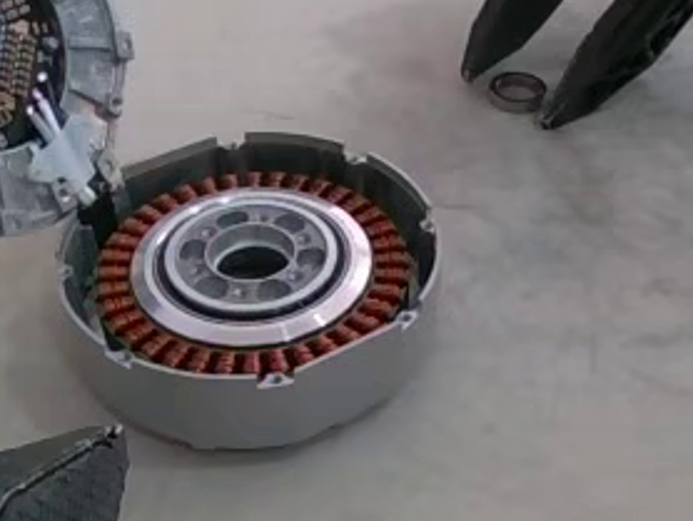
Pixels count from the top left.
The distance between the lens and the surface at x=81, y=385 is 242 millimetres.
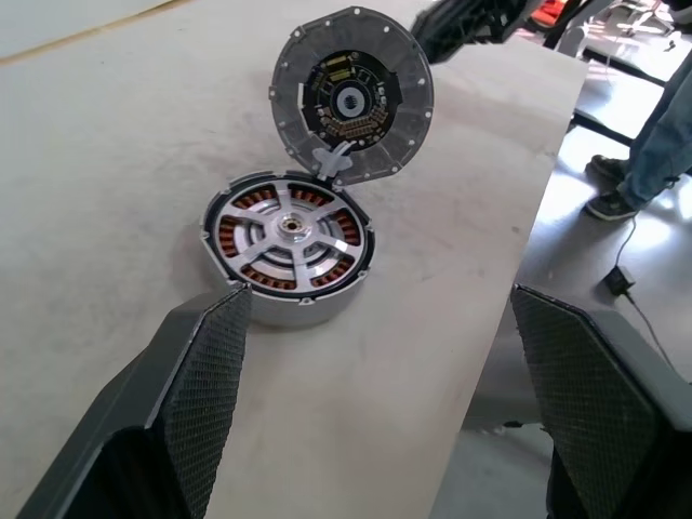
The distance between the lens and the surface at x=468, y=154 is 354 millimetres.
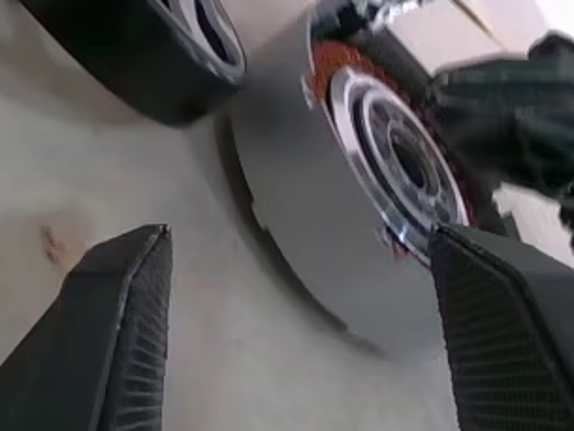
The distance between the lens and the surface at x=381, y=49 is 209 millimetres.
